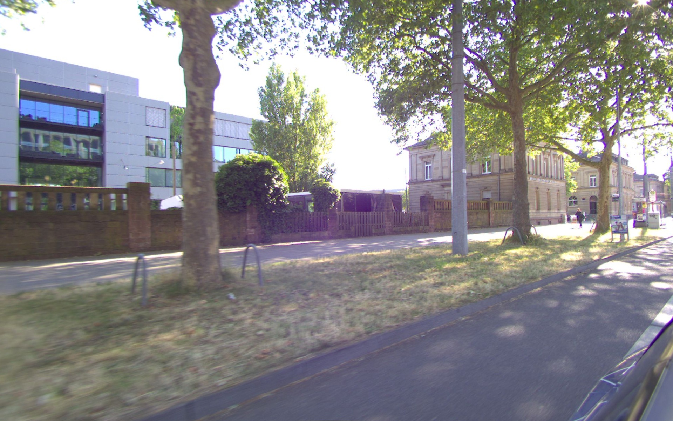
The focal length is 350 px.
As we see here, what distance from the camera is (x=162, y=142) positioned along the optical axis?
45.8 m

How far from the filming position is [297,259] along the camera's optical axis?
1038cm

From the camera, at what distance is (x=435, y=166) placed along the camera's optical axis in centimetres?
4157

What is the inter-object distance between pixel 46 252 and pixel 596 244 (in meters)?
19.5

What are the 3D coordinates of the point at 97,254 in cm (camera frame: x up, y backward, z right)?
(-161, -1198, -808)

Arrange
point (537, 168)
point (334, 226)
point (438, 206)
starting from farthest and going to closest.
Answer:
point (537, 168) → point (438, 206) → point (334, 226)

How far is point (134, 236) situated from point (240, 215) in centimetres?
429

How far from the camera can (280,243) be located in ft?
53.0

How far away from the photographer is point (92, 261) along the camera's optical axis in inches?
418

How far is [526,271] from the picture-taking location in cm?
768

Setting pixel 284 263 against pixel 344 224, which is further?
pixel 344 224

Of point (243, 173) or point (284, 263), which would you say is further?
point (243, 173)

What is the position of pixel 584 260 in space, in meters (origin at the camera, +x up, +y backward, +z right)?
(-1.35, -9.15, 6.63)

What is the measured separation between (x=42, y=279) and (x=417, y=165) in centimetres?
4025

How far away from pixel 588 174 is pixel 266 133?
6373cm

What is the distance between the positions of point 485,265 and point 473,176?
3277 centimetres

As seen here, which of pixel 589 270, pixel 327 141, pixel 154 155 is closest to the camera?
pixel 589 270

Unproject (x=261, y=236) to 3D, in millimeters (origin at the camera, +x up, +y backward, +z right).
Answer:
(-1356, -16204, -3285)

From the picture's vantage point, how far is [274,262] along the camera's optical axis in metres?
9.69

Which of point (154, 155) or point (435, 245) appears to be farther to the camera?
point (154, 155)

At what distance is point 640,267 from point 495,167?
2912 cm

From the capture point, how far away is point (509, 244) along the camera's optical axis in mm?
14248

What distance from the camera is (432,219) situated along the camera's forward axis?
82.0 feet
